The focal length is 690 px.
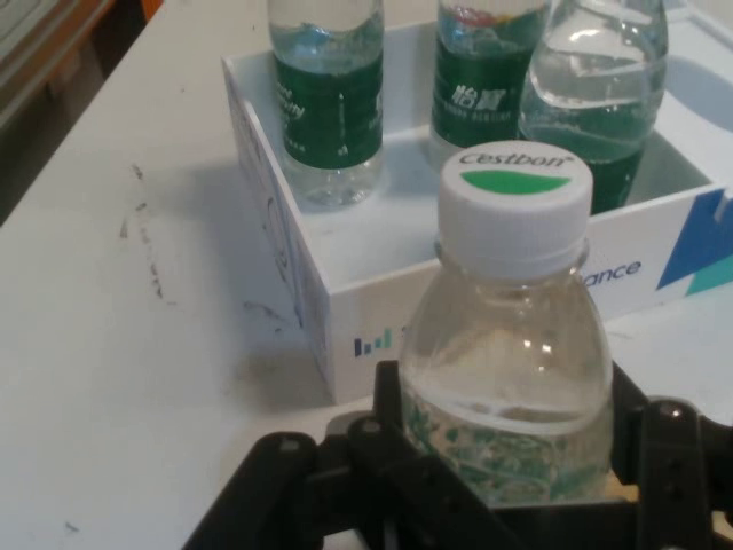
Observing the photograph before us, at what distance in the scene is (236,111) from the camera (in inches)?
15.97

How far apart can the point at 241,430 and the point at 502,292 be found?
0.201m

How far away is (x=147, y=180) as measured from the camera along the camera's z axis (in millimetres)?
450

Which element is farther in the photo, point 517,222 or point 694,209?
point 694,209

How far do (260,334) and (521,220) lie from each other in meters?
0.242

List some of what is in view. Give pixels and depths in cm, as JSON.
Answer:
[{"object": "box", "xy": [345, 298], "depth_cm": 27.7}, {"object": "bottle", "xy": [510, 345], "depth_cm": 15.7}]

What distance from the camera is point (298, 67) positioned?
0.358 meters

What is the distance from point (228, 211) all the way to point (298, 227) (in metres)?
0.142

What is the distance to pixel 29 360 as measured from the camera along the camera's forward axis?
349mm

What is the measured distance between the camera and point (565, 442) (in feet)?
0.507

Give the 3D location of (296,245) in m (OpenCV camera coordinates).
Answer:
(-0.033, -0.013, 0.319)

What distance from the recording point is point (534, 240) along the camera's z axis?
0.142 m

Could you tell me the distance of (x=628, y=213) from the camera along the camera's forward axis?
30.7cm

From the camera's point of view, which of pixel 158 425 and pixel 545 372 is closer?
pixel 545 372

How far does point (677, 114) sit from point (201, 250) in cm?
27.6

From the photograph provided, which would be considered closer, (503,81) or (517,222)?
(517,222)

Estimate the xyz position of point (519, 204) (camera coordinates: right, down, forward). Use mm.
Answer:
(30, -14, 139)

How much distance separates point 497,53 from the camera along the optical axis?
0.369 metres
